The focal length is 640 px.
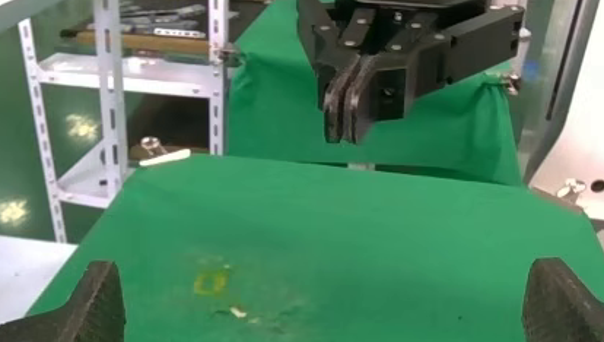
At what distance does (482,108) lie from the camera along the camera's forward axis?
1.276 meters

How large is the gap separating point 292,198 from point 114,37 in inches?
10.90

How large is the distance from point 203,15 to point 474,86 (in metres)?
0.739

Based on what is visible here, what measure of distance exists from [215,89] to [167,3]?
0.484 m

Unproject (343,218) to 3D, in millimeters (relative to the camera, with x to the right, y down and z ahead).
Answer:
(48, 57, 752)

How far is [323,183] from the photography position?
828 millimetres

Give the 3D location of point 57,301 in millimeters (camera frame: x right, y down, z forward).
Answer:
(-233, 124, 586)

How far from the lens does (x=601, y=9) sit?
1.692 m

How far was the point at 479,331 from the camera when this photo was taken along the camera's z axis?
23.30 inches

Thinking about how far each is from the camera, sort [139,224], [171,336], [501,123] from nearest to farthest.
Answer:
1. [171,336]
2. [139,224]
3. [501,123]

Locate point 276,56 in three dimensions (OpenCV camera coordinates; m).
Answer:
(-0.053, -0.224, 1.288)

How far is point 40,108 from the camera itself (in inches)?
58.99

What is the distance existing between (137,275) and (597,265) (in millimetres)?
494

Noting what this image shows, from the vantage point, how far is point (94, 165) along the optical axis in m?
1.700

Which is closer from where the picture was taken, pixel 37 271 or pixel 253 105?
pixel 37 271

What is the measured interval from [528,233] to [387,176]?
0.198 metres

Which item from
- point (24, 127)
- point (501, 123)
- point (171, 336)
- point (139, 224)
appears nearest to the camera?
point (171, 336)

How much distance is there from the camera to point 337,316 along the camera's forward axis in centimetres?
59.6

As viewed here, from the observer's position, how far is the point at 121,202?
74.4 cm

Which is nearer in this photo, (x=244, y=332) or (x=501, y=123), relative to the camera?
(x=244, y=332)

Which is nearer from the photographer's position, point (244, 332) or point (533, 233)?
point (244, 332)

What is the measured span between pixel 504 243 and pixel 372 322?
0.720ft

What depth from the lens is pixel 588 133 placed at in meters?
1.789
